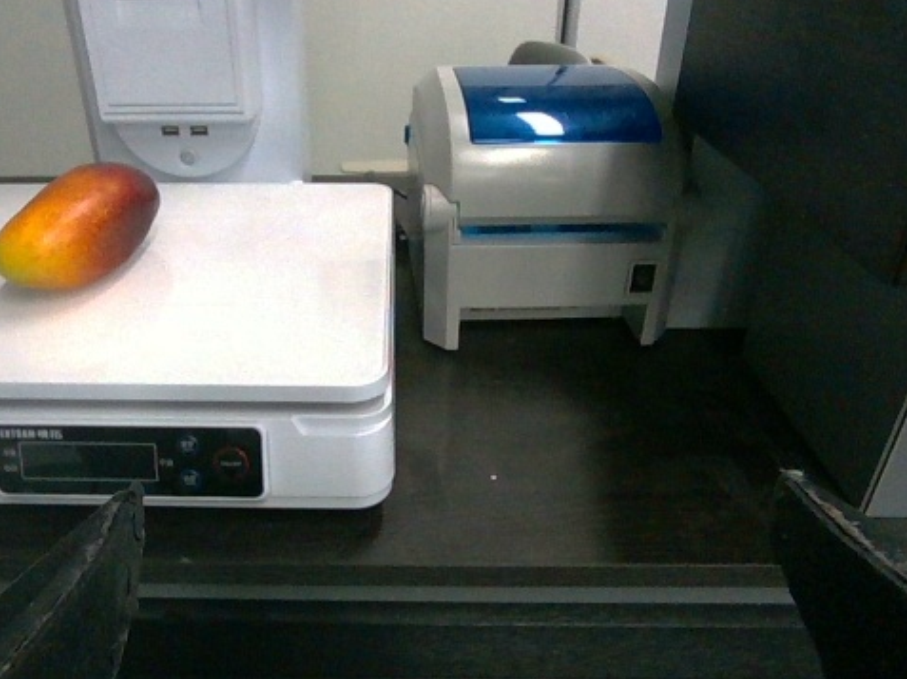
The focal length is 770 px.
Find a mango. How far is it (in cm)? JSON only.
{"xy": [77, 227], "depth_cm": 41.7}
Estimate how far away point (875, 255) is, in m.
0.294
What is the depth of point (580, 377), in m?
0.524
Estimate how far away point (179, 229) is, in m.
0.520
